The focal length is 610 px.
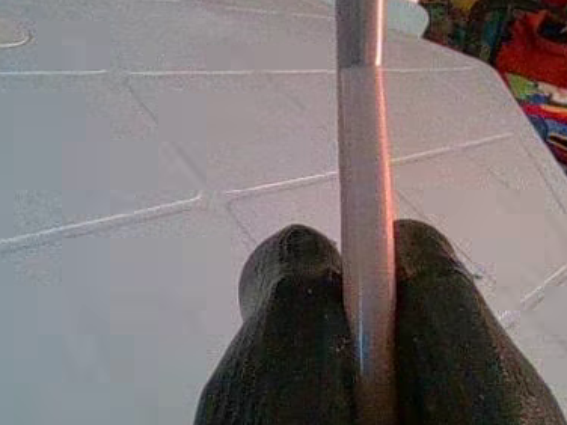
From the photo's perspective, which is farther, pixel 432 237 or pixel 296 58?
pixel 296 58

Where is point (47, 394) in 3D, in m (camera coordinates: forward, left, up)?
(0.144, 0.055, -0.042)

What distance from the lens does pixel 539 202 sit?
366 millimetres

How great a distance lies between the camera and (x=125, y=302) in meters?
0.177

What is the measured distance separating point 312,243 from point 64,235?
128 mm

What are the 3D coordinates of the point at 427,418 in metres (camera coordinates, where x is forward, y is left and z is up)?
(0.062, -0.015, -0.021)

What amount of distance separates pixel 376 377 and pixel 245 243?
151 mm

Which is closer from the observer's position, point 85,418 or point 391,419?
point 391,419

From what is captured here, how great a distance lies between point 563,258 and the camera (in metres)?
0.314

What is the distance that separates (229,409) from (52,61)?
0.261 meters

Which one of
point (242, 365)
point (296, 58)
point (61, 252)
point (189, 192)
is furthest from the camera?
point (296, 58)

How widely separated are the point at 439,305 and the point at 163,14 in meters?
0.370

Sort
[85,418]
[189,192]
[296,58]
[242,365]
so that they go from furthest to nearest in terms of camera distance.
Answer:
1. [296,58]
2. [189,192]
3. [85,418]
4. [242,365]

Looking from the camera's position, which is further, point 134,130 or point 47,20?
point 47,20

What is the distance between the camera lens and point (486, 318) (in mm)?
70

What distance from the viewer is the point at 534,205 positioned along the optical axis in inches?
14.20

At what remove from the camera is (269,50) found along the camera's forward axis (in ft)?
1.355

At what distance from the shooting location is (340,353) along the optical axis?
0.067m

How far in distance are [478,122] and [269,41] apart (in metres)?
0.167

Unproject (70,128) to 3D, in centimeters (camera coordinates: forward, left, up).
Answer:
(24.3, 8.3, 3.3)

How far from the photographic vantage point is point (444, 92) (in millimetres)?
497

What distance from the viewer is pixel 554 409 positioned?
6.3cm

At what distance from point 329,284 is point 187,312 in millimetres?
113
